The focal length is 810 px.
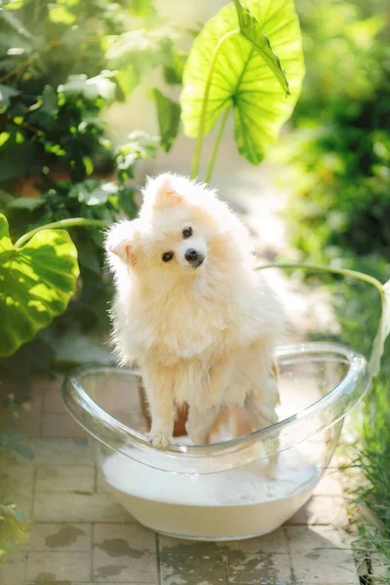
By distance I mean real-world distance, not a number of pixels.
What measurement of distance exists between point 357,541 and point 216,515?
0.41 metres

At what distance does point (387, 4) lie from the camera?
18.8 ft

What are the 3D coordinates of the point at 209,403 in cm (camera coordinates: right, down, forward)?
(4, 29, 210)

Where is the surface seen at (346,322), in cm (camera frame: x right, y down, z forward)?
(62, 12, 335)

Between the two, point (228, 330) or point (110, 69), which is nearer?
point (228, 330)

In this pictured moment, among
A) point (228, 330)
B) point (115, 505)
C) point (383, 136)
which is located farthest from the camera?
point (383, 136)

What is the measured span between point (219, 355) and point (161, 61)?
100cm

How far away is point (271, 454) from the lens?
6.89ft

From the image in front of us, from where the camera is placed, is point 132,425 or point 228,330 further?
point 132,425

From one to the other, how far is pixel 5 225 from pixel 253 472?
93cm

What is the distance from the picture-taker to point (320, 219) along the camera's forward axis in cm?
419

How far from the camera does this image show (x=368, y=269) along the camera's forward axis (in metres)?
3.63

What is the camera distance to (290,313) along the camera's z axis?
11.7ft

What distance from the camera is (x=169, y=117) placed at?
257cm

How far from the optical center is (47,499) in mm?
2402

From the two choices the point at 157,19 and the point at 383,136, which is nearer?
the point at 157,19

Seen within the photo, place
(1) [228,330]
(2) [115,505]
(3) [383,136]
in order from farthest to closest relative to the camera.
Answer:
1. (3) [383,136]
2. (2) [115,505]
3. (1) [228,330]

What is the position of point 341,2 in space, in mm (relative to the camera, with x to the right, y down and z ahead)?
(1031, -2039, 5719)

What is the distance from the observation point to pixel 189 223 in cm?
181

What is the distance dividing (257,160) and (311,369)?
693mm

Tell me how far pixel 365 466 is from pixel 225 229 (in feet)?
3.03

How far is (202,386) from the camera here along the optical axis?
2031 mm

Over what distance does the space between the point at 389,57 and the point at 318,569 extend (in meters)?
3.61
